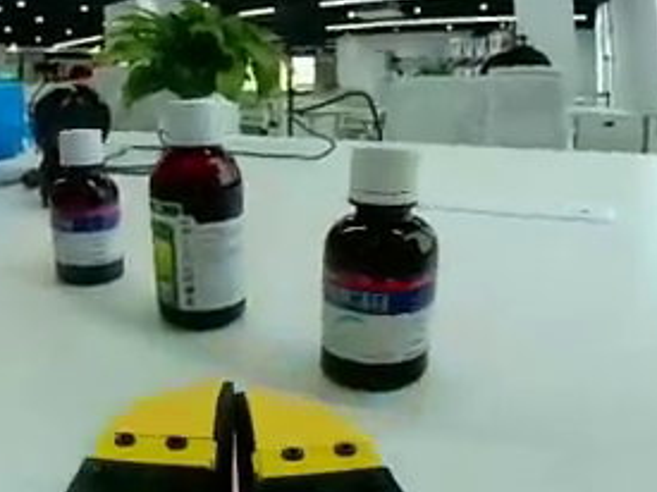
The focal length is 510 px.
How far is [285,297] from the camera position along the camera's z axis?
0.31 meters

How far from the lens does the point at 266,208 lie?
20.73 inches

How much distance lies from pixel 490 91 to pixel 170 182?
1.08 meters

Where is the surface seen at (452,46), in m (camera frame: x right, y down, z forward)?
(1.378, -2.053, 4.981)

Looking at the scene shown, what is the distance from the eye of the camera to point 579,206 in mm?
503

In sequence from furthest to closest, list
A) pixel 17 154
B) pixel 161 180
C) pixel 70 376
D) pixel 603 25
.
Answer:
pixel 603 25
pixel 17 154
pixel 161 180
pixel 70 376

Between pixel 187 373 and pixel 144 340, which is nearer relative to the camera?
pixel 187 373

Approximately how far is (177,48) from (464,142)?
2.368 ft

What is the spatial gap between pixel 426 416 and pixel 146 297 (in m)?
0.19

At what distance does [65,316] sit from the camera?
10.33 inches

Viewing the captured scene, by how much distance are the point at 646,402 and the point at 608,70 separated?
6260mm

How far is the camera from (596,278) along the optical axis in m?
0.31

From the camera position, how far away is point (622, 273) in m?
0.32

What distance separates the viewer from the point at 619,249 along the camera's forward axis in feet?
1.20

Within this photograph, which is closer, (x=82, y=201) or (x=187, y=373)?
(x=187, y=373)

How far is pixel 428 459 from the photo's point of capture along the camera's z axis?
0.546ft

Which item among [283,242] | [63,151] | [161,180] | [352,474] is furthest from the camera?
[283,242]

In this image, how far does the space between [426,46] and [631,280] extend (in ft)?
17.39

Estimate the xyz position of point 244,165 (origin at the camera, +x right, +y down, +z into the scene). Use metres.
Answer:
(-0.135, -0.130, 0.808)

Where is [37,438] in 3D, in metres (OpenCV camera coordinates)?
(-0.104, 0.079, 0.159)

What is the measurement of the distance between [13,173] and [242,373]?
589 mm

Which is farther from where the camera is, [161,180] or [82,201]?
[82,201]

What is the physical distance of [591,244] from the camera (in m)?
0.38
